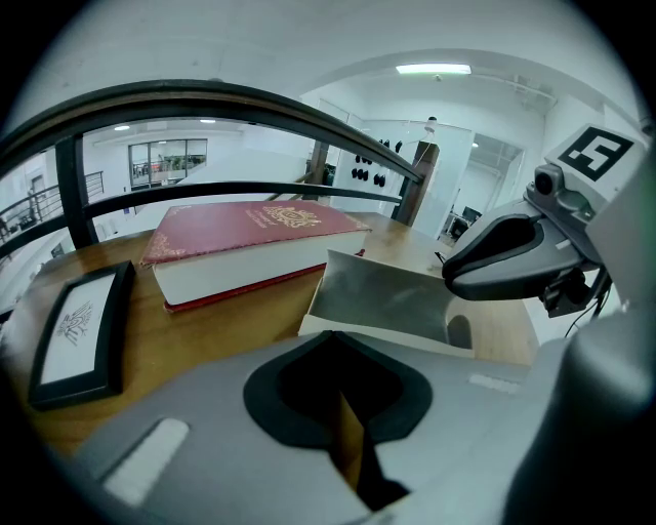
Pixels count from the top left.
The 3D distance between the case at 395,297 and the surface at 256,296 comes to 5 inches.
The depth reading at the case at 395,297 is 6 inches.
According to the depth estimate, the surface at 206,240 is 5 inches from the camera.
